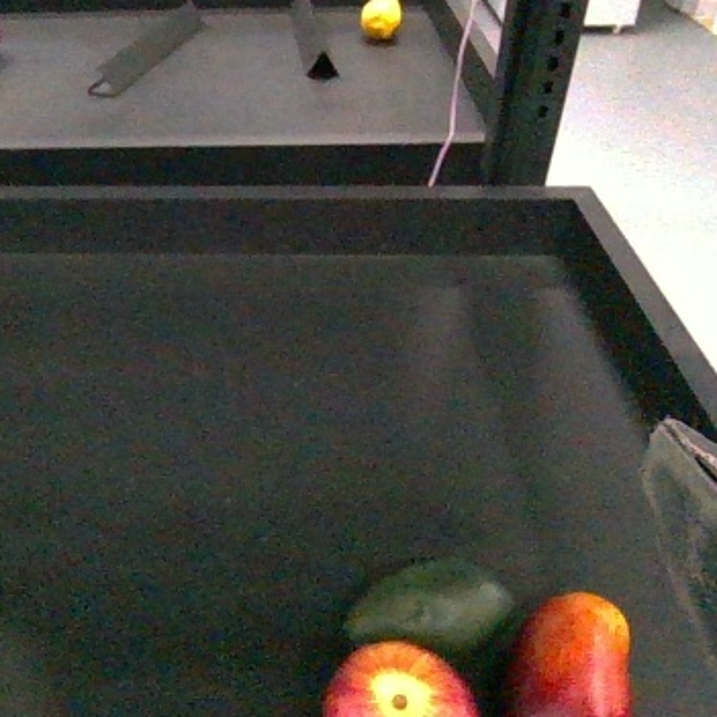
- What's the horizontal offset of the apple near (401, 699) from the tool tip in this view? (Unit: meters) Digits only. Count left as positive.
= -0.071
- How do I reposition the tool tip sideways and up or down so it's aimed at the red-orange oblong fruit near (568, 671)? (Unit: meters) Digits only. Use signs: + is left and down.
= [-0.162, 0.327]
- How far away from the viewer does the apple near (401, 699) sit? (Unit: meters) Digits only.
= 0.405
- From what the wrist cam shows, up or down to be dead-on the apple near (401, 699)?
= down
